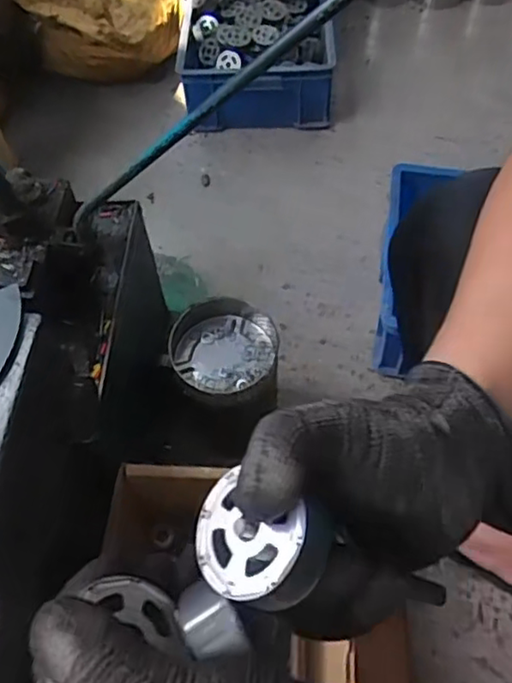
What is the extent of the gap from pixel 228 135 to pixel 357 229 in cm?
34.3

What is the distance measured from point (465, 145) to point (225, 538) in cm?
110.6

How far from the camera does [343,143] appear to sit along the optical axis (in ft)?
3.910

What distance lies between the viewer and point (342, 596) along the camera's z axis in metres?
0.279

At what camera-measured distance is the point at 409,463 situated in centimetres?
27.2

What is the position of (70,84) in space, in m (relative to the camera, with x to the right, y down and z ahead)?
(-0.416, -0.576, 1.312)

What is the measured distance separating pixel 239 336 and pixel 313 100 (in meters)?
0.626

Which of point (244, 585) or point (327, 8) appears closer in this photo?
point (244, 585)

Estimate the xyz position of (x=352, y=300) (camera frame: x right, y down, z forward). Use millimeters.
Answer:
(156, -70, 1015)

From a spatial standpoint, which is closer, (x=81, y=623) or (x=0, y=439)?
(x=81, y=623)

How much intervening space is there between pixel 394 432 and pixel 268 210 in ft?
2.888

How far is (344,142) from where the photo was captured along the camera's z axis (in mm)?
1199

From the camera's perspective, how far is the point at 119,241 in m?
0.749

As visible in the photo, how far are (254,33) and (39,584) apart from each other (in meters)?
0.981

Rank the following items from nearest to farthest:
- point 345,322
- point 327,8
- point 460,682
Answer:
point 327,8, point 460,682, point 345,322

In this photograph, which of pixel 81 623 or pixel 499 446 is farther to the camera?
pixel 499 446

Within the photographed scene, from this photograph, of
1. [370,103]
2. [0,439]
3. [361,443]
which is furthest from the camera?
[370,103]

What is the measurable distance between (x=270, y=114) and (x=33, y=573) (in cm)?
88.6

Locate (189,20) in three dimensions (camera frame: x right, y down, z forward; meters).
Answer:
(-0.134, -0.655, 1.183)

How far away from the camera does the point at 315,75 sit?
1105mm

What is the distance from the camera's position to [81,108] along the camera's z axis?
4.142 feet

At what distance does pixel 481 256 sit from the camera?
1.130 feet

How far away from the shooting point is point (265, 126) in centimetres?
121.9
